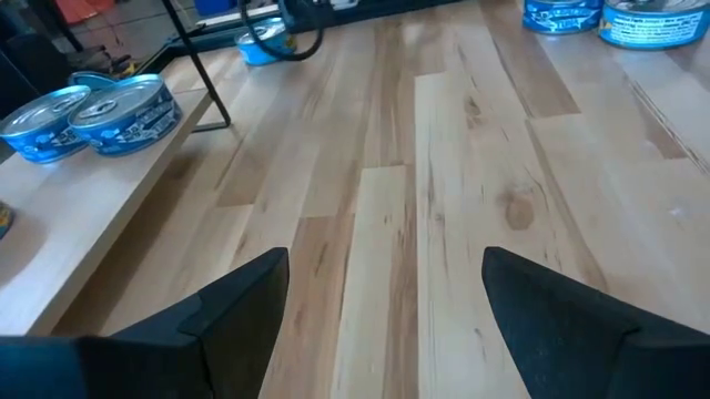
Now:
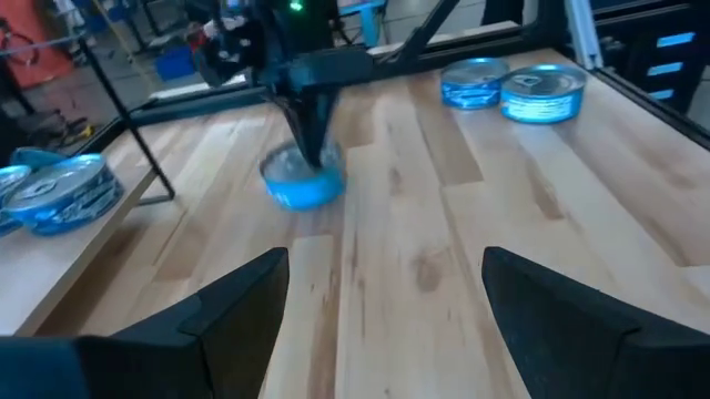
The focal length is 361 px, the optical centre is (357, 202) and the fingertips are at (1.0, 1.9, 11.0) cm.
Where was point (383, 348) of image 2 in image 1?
[470, 286]
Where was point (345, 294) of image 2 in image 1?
[422, 228]
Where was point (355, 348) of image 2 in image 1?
[438, 285]
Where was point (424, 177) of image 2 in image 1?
[506, 109]
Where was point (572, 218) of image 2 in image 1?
[698, 157]
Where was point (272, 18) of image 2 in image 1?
out of view
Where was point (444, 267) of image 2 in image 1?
[536, 204]
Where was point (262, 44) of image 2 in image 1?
out of view
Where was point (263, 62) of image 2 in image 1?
out of view
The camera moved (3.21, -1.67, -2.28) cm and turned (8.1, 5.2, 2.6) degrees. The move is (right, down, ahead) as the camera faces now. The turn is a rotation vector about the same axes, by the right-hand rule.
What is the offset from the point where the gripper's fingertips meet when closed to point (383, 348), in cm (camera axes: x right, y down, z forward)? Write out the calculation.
Same point in image 1: (470, 286)
Lens distortion: small
Without the rotation = (470, 286) rotated by (-8.1, -5.2, -2.6) degrees = (444, 334)
Parallax in x = 444 - 383 = 61 px
Pixels from centre = 444 - 357 = 87 px
Depth = (focal length * move right - pixels from centre * move ahead) / parallax = (361 * 3.21 - 87 * (-2.28)) / 61 = (1158.81 - (-198.36)) / 61 = 1357.17 / 61 = 22.2 cm
Right of the camera = (x - centre x) * depth / focal length = (383 - 357) * 22.2 / 361 = 1.6 cm
Down from the camera = (y - centre y) * depth / focal length = (348 - 202) * 22.2 / 361 = 9.0 cm
From the fingertips = (right, down, depth) - fingertips = (1.6, 9.0, 22.2) - (1.0, 1.9, 11.0) = (0.6, 7.1, 11.2) cm
Between the fingers? no
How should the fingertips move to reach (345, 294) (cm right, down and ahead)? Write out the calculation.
Same point in image 1: (422, 228)
Lens distortion: small
Without the rotation = (422, 228) rotated by (-8.1, -5.2, -2.6) degrees = (392, 277)
Parallax in x = 392 - 345 = 47 px
Pixels from centre = 392 - 357 = 35 px
Depth = (focal length * move right - pixels from centre * move ahead) / parallax = (361 * 3.21 - 35 * (-2.28)) / 47 = (1158.81 - (-79.8)) / 47 = 1238.61 / 47 = 26.4 cm
Right of the camera = (x - centre x) * depth / focal length = (345 - 357) * 26.4 / 361 = -0.9 cm
Down from the camera = (y - centre y) * depth / focal length = (294 - 202) * 26.4 / 361 = 6.7 cm
From the fingertips = (right, down, depth) - fingertips = (-0.9, 6.7, 26.4) - (1.0, 1.9, 11.0) = (-1.9, 4.8, 15.4) cm
Between the fingers? no
